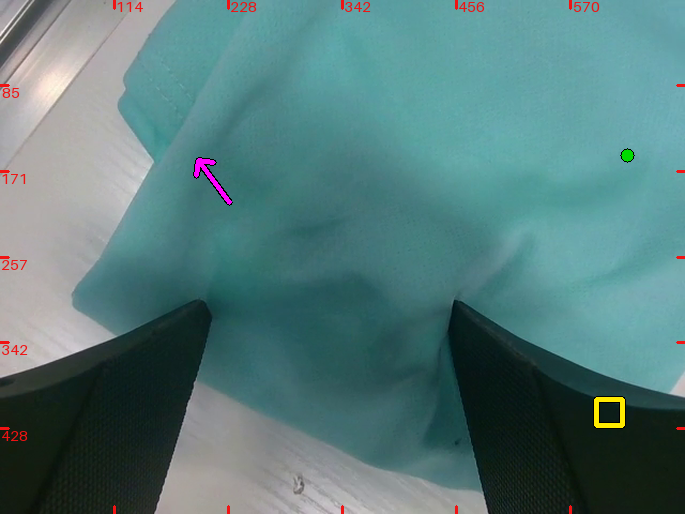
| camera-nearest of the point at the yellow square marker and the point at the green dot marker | the point at the yellow square marker |
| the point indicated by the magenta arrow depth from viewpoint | 13.3 centimeters |
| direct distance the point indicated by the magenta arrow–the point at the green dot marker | 14.7 centimeters |
